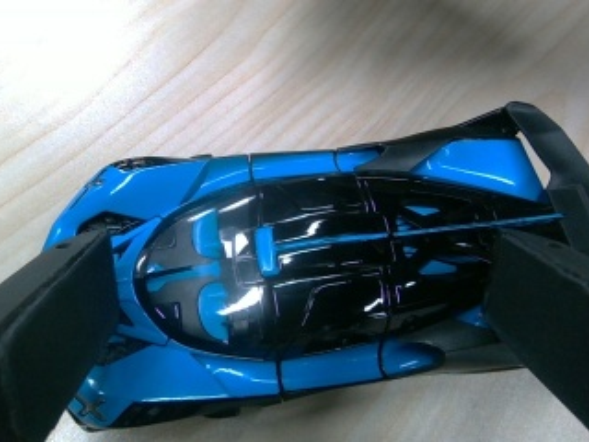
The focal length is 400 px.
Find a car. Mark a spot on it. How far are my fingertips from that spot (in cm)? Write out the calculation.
Where the fingertips would meet: at (295, 247), depth ~ 11.4 cm
Car: at (302, 258), depth ~ 9.4 cm
Forward = object depth - fingertip depth = 9.4 - 11.4 = -2.0 cm
Right of the fingertips ~ 0.0 cm
Down from the fingertips ~ 0.1 cm
Distance = sqrt(forward**2 + right**2 + down**2) = sqrt((-2.0)**2 + 0.0**2 + 0.1**2) = 2.0 cm
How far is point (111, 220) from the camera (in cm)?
9.5
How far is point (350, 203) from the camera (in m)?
0.099
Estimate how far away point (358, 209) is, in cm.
9.9
